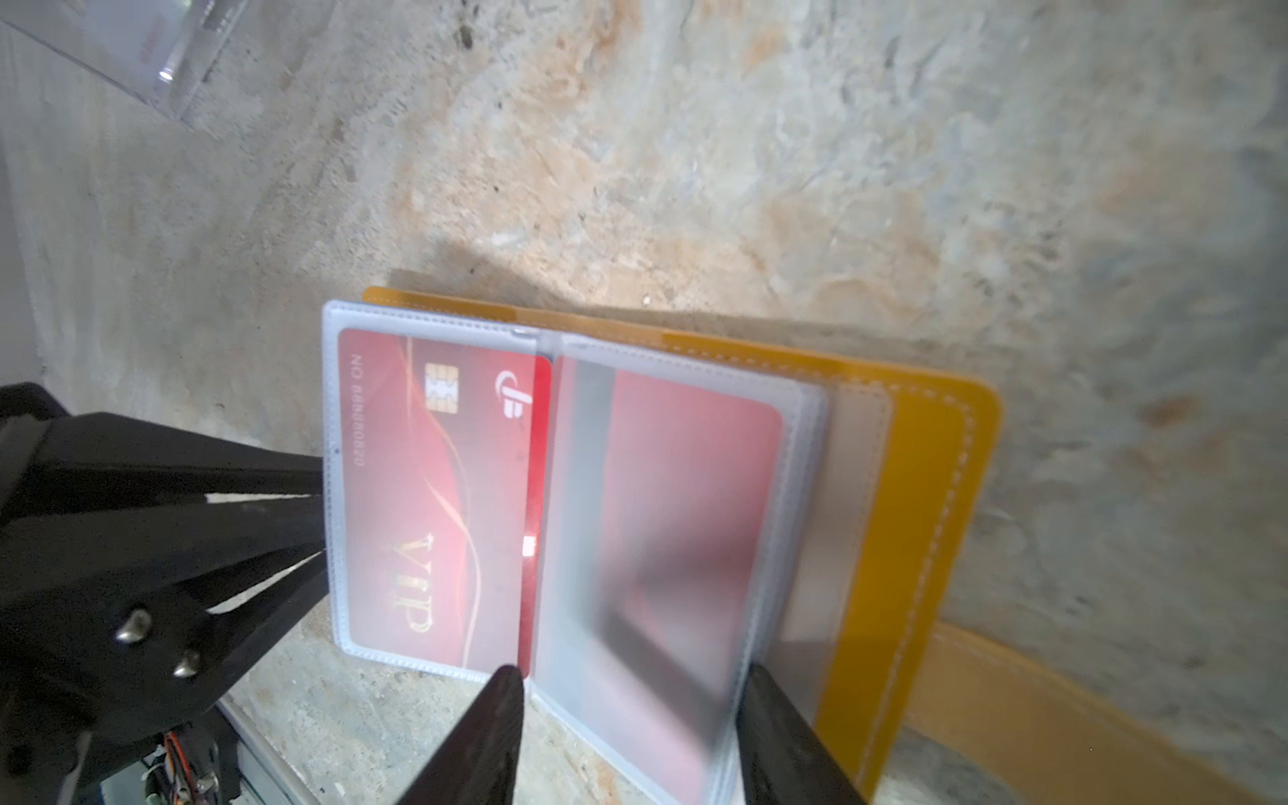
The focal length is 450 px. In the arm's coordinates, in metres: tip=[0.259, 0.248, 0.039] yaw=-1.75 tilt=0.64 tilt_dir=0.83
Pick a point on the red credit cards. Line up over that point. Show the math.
Red credit cards: at (432, 488)
Spot straight below the gripper: (639, 666)
Gap right in the image ≈ -0.056 m
Gap up in the image ≈ 0.034 m
Image right, in the arm's axes = (cos(yaw), sin(yaw)) = (cos(-1.75), sin(-1.75)) = (-0.178, -0.984)
Image up, in the arm's axes = (-sin(yaw), cos(yaw)) = (0.984, -0.178)
Move = gap right · image right + gap up · image up = -0.056 · (-0.178, -0.984) + 0.034 · (0.984, -0.178) = (0.043, 0.049) m
New position = tip + move = (0.259, 0.248) + (0.043, 0.049) = (0.302, 0.297) m
Length of the move = √(0.043² + 0.049²) = 0.065 m
Lined up before moving (within 0.02 m)? 0.065 ≥ 0.02, so no
